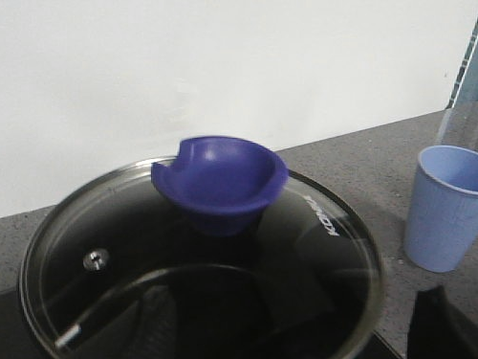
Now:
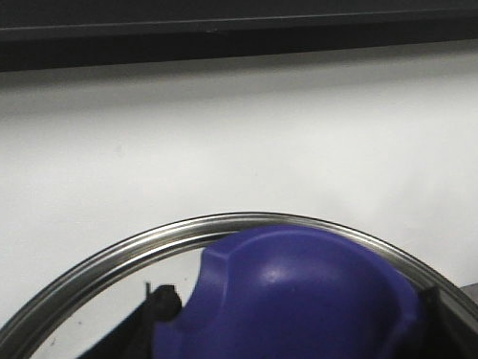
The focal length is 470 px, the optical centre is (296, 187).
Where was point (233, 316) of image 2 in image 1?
moved
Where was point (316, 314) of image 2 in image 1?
moved
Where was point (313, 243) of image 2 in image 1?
moved
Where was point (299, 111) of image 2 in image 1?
out of view
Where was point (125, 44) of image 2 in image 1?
out of view
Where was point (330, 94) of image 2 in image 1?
out of view
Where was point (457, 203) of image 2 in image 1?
[229, 67]
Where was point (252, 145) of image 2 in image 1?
out of view
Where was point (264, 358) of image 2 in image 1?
moved
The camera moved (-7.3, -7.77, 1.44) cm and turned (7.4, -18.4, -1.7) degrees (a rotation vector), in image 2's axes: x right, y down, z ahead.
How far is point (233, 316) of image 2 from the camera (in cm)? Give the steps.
Same point in image 1: it moved, so can't triangulate
Depth by eye ≈ 10.6 cm
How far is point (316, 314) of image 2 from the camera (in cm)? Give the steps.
Same point in image 1: it moved, so can't triangulate
Depth by eye ≈ 11.3 cm
